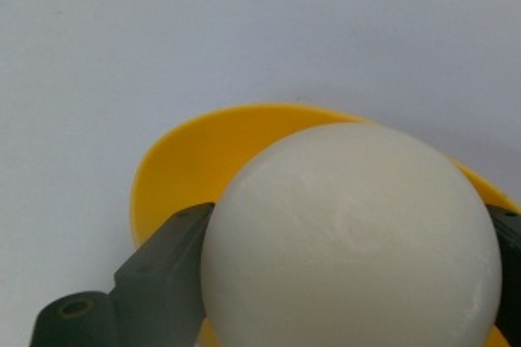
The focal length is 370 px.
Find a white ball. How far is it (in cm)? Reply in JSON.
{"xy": [351, 257], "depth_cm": 6.6}
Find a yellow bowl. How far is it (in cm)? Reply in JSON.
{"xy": [193, 162], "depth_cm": 11.9}
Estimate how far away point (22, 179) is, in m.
0.181
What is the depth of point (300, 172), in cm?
7.2
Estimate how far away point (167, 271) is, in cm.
6.6
